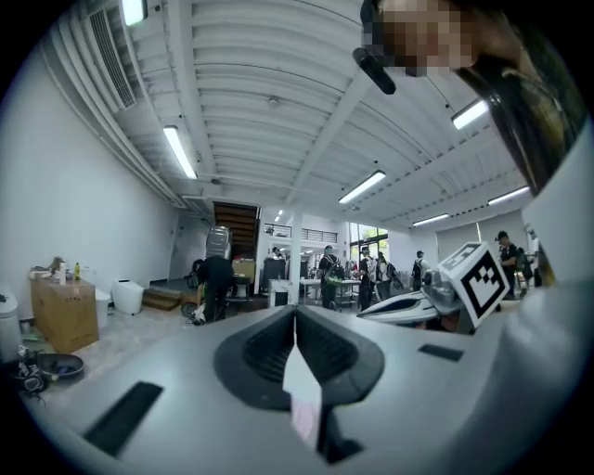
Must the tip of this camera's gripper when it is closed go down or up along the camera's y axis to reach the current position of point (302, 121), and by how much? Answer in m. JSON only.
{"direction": "up", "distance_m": 1.487}

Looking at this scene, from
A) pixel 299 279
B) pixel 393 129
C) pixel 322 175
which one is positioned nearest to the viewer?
pixel 393 129

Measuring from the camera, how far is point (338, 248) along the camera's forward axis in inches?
185.80

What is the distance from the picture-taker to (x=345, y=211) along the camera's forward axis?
4.03m

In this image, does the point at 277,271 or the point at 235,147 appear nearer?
the point at 235,147

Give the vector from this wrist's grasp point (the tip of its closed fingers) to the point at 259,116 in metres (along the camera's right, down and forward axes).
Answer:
(-0.445, -1.531, 1.269)

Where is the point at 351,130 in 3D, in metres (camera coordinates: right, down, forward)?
(0.739, -1.387, 1.495)

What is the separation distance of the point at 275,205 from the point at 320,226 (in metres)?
1.93

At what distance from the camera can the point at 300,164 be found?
2276 mm

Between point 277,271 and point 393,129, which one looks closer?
point 393,129

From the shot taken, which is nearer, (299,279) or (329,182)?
(329,182)

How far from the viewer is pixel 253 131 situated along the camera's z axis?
1599 mm

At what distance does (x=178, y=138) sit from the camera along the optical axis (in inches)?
46.91

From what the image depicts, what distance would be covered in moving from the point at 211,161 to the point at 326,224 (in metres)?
3.84

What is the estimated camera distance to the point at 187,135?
148.9cm

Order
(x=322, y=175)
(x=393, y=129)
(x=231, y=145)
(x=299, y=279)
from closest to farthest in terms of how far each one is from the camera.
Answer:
(x=393, y=129) → (x=231, y=145) → (x=322, y=175) → (x=299, y=279)

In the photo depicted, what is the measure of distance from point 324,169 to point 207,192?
2.74m

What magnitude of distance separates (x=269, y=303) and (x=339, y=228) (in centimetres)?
347.6

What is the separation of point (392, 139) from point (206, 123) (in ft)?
8.37

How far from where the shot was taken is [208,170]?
2.14 m

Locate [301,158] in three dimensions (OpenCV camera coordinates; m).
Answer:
(0.103, -1.280, 2.114)

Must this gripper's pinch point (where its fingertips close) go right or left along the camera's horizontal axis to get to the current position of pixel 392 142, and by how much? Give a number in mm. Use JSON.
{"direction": "right", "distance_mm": 1380}

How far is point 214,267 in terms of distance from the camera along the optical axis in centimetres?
190.7

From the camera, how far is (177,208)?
3453mm

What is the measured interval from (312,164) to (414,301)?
7.329 feet

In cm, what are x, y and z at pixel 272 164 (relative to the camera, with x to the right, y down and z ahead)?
(-39.8, -126.5, 229.6)

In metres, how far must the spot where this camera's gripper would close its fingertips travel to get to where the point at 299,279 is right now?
3.26
